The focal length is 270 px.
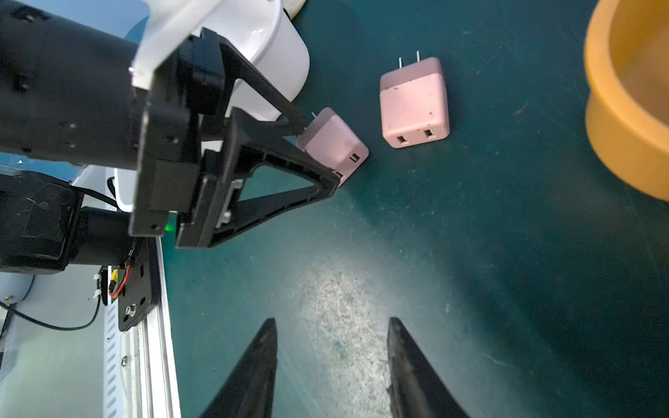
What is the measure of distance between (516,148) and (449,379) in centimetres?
12.7

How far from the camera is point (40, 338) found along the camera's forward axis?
1.462 feet

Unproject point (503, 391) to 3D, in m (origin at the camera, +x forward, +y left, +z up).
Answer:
(0.141, -0.083, -0.083)

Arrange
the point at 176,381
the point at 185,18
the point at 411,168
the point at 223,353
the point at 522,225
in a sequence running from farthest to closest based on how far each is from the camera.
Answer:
the point at 176,381, the point at 223,353, the point at 411,168, the point at 522,225, the point at 185,18

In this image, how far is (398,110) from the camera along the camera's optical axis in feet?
0.574

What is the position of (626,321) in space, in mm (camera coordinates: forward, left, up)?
(125, -128, -46)

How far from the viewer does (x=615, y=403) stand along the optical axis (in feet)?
0.403

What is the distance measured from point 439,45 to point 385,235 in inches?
5.50

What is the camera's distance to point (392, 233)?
0.185 m

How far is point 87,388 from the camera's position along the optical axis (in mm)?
336

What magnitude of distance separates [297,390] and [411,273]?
0.365ft

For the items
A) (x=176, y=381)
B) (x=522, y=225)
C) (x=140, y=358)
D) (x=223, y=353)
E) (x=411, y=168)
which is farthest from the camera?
(x=140, y=358)

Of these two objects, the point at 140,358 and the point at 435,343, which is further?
the point at 140,358

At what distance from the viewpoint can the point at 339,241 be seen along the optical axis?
203 millimetres

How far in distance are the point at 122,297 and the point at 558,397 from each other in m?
0.411

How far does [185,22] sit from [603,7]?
0.154 metres

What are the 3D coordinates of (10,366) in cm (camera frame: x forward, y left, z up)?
(48.1, 58.6, -26.4)

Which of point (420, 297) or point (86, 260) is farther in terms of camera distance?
point (86, 260)

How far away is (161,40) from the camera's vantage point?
3.44 inches

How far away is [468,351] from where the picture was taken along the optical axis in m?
0.151

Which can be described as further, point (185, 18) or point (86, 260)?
point (86, 260)

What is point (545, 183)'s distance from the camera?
149 mm

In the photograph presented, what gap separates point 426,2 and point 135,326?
17.13 inches
